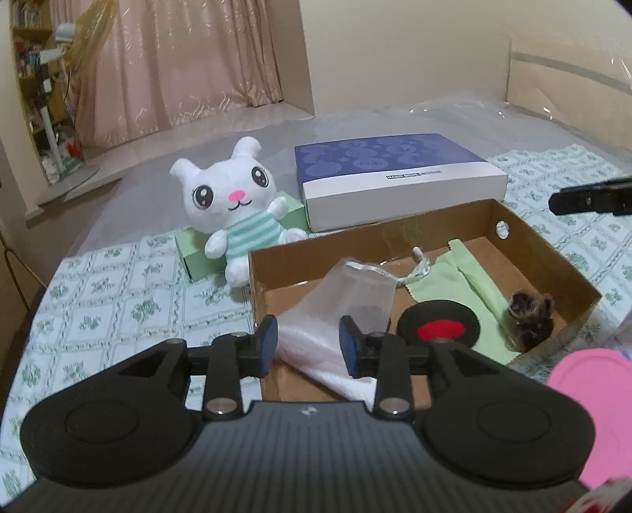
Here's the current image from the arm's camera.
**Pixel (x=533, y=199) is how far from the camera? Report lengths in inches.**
17.7 inches.

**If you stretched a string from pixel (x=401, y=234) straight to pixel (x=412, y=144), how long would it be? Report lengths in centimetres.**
31.8 centimetres.

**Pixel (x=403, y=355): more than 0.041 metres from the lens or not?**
Yes.

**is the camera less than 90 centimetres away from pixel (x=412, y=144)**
Yes.

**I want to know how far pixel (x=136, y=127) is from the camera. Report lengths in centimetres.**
155.6 centimetres.

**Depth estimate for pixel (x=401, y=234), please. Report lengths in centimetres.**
35.0 centimetres.

